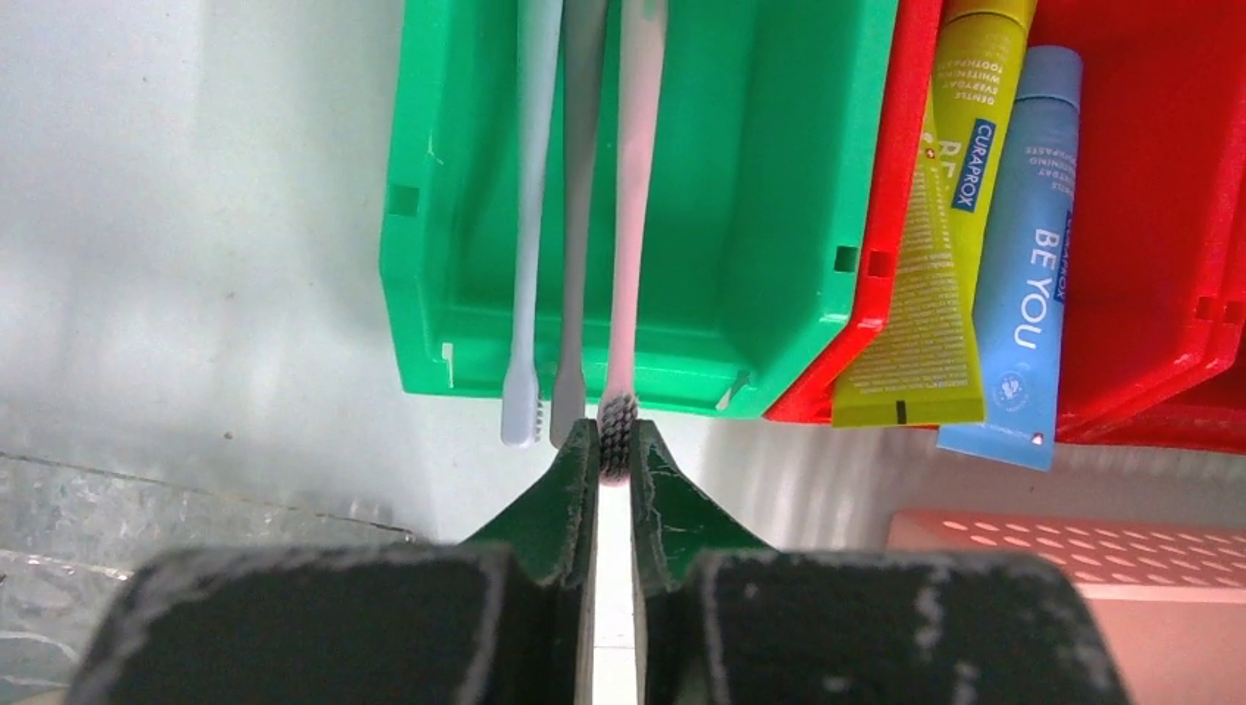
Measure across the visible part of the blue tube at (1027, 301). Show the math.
True size ≈ 14.5 cm
Opposite edges: (992, 458), (1082, 67)
Size in the image = √((1082 − 992)² + (458 − 67)²) = 401 px
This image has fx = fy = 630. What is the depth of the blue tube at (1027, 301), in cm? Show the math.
Distance from the camera = focal length × true size ÷ size in the image = 630 × 14.5 ÷ 401 = 22.8 cm
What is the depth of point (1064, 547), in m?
0.239
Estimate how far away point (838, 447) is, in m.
0.265
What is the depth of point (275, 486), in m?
0.226
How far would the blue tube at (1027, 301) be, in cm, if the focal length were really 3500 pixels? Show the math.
Distance from the camera = focal length × true size ÷ size in the image = 3500 × 14.5 ÷ 401 = 126.6 cm
